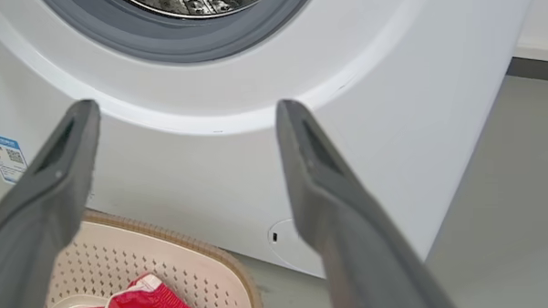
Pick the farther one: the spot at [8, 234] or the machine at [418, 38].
The machine at [418, 38]
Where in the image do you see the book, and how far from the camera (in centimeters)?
No book in view, so I can't say.
